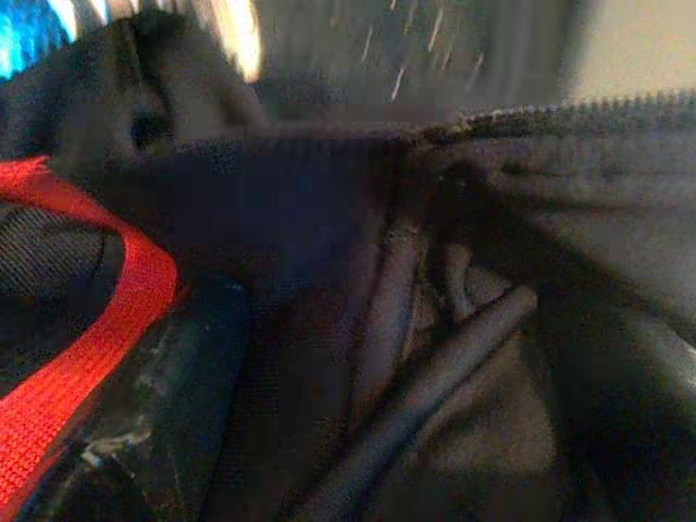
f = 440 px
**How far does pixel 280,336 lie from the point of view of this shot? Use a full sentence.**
Along the camera's viewing axis, pixel 280,336 is 9.4 cm out.

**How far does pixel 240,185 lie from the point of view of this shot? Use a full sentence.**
Along the camera's viewing axis, pixel 240,185 is 7.5 cm out.

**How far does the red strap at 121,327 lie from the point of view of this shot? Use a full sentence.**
Along the camera's viewing axis, the red strap at 121,327 is 8.9 cm out.

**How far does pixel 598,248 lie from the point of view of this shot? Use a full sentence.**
Along the camera's viewing axis, pixel 598,248 is 7.8 cm out.

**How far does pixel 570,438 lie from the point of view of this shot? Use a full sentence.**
Along the camera's viewing axis, pixel 570,438 is 8.5 cm out.

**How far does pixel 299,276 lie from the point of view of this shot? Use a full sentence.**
Along the camera's viewing axis, pixel 299,276 is 9.6 cm out.

